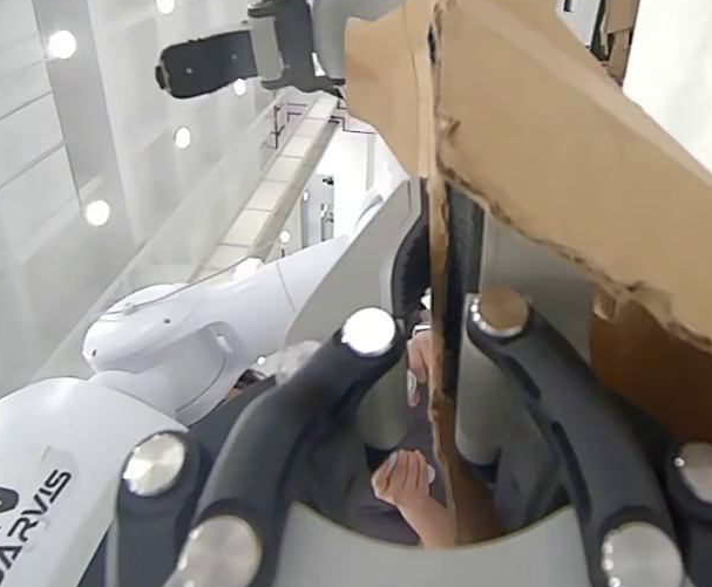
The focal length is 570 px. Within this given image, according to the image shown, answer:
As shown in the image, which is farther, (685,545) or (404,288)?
(404,288)

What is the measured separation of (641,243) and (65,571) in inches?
15.87

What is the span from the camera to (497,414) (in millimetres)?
91

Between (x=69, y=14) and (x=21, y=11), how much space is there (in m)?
0.491

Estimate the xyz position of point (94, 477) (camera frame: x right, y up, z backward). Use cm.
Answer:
(-16.7, -11.5, -41.4)

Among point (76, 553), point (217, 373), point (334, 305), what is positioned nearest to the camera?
point (334, 305)

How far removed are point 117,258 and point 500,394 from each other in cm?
622.5

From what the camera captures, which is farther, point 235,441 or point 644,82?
point 644,82

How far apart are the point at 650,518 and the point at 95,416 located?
46.0 cm

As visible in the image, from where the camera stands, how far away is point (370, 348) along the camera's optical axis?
85 millimetres

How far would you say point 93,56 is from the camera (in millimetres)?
5210

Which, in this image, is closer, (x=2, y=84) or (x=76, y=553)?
(x=76, y=553)

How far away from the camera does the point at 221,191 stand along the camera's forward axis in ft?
22.676

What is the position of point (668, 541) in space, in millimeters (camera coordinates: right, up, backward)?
(33, -27, -60)

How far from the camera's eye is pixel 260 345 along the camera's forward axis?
62.6cm

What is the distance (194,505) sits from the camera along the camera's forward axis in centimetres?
7.9

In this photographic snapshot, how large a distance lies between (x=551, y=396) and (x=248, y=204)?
719.2 centimetres

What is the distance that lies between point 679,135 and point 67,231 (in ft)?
19.077

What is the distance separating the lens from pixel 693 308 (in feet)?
0.225

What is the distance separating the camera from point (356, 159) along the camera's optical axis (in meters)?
6.748

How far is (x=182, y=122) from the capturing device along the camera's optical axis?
256.32 inches

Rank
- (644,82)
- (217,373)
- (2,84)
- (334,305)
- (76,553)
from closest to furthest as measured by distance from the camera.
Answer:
(334,305), (76,553), (644,82), (217,373), (2,84)

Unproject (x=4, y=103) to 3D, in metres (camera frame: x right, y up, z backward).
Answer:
(-2.813, 1.509, -4.626)
